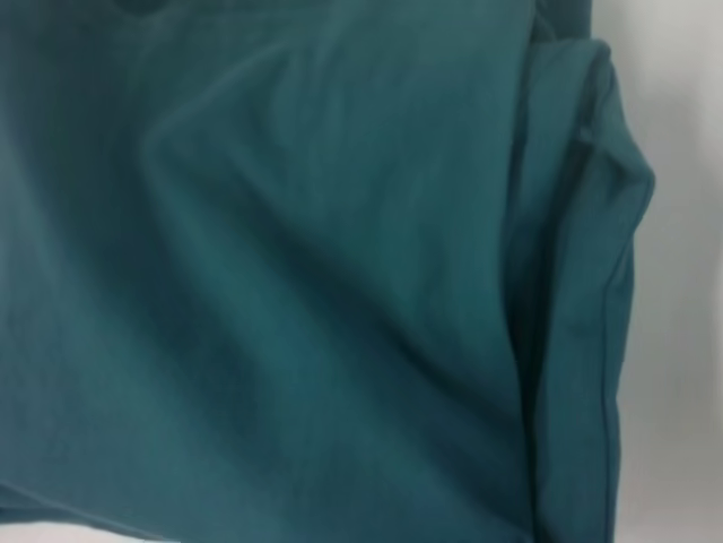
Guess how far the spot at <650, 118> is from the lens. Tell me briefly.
Around 266 millimetres.
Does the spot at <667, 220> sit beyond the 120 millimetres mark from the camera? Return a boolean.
True
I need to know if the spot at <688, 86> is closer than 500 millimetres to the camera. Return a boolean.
True
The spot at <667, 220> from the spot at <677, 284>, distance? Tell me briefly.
Approximately 25 millimetres.
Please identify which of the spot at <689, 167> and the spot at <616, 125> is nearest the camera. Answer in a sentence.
It's the spot at <616, 125>.
